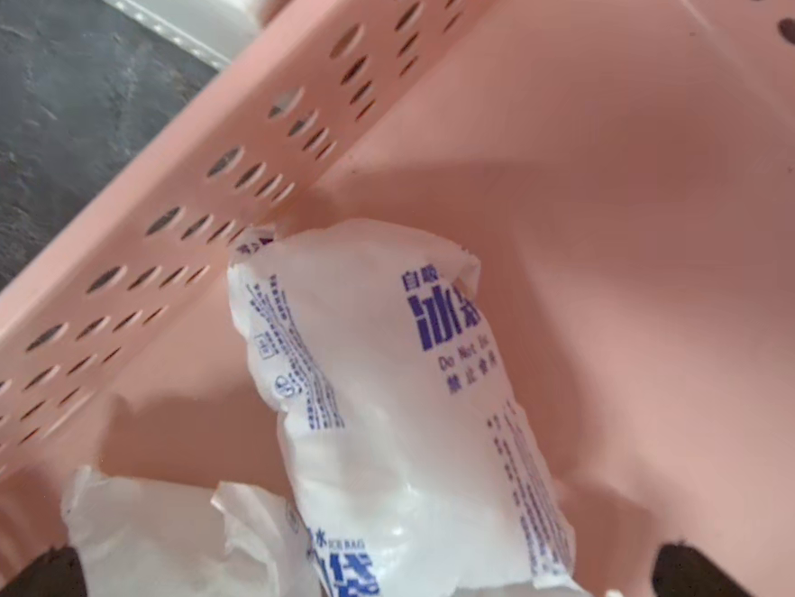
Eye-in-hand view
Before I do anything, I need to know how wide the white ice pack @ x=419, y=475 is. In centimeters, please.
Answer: 6 cm
